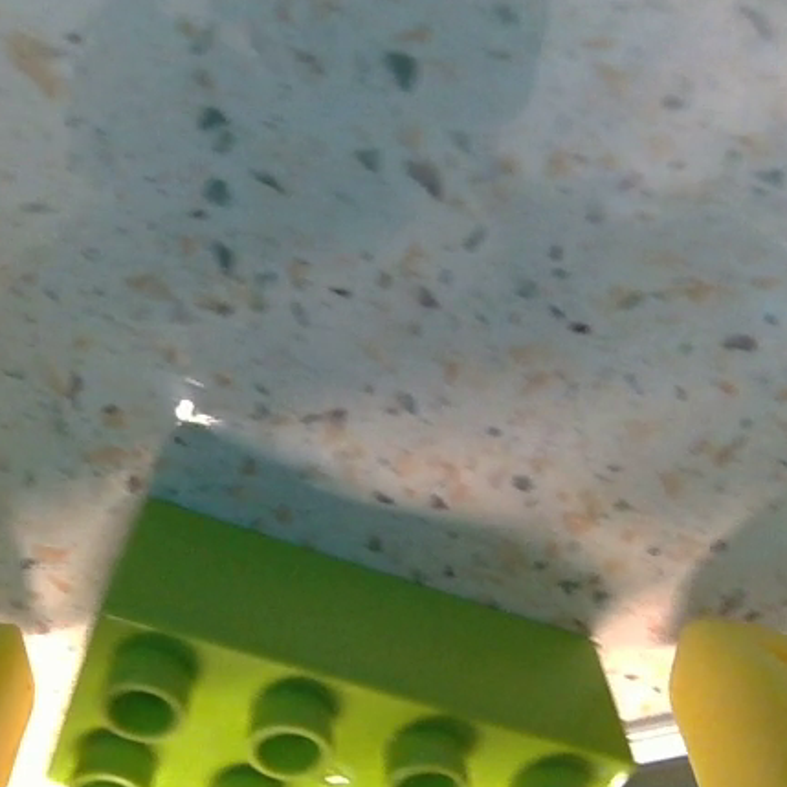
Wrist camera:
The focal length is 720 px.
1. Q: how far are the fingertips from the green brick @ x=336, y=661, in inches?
0.5 in.
